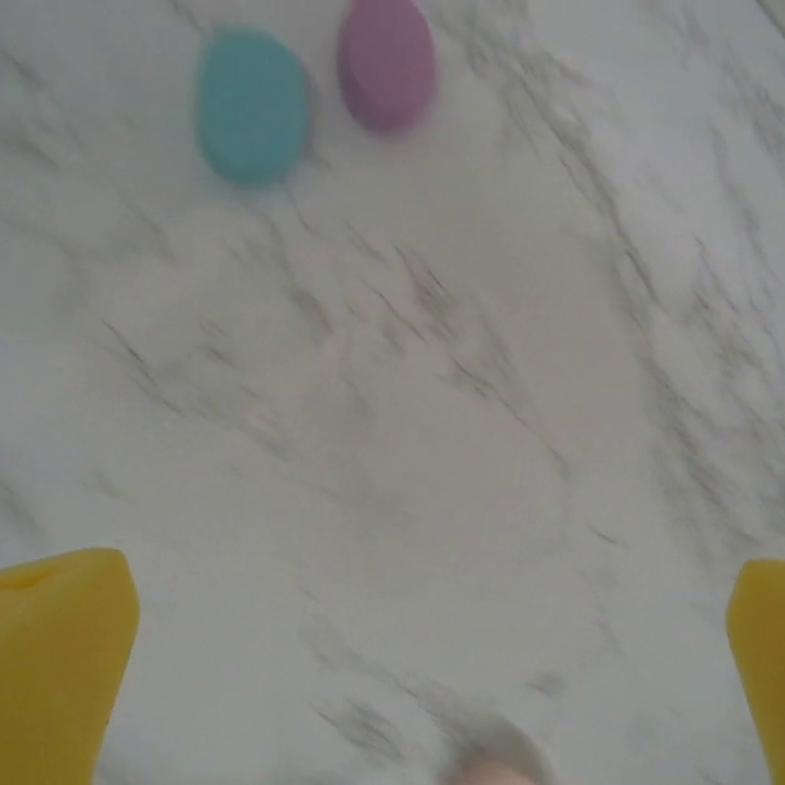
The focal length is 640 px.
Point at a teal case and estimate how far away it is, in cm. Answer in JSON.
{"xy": [252, 103], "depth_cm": 24.3}
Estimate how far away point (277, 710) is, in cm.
23.3
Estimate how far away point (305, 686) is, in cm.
23.9
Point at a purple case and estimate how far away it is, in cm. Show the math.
Position in the image: (386, 62)
Edges: (337, 67), (435, 67)
Apparent span = 435 − 337 = 98 px
Real span ≈ 4.3 cm
Distance from the camera = focal length × real span / apparent span = 640 × 4.3 / 98 = 28.1 cm
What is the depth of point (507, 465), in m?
0.29
